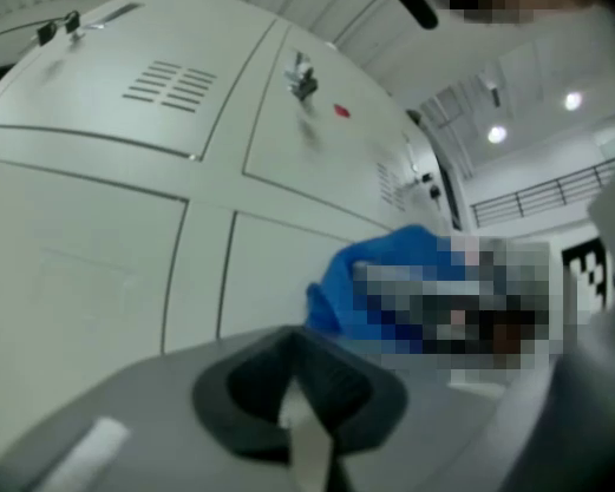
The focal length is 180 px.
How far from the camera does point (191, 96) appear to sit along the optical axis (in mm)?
101

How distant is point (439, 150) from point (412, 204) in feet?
17.938

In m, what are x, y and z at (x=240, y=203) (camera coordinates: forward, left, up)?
(0.115, 0.046, 0.029)

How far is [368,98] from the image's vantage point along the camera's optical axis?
0.298 meters

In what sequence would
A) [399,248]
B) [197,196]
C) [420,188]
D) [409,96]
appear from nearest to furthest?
1. [197,196]
2. [399,248]
3. [420,188]
4. [409,96]

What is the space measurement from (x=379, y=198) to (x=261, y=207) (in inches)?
6.40

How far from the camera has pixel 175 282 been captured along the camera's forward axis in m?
0.084

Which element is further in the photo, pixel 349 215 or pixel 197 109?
pixel 349 215

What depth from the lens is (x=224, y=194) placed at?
0.359 ft

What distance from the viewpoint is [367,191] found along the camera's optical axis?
206 millimetres

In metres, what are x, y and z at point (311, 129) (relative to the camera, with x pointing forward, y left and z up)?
(0.171, -0.006, 0.126)

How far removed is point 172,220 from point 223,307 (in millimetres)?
61

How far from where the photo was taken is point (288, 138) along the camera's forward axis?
15.0 centimetres

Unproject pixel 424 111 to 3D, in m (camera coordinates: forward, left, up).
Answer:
(3.350, -2.966, 3.261)

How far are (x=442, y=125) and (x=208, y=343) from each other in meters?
5.816

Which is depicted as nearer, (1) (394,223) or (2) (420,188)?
(1) (394,223)

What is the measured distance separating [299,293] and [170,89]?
19.8cm

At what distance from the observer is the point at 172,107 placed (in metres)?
0.091

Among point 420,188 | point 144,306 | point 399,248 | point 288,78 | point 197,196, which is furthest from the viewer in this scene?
point 420,188

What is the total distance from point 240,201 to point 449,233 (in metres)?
0.533

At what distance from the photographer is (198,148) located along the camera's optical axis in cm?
10.2

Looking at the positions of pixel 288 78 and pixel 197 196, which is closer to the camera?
pixel 197 196

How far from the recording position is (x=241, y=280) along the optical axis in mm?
107
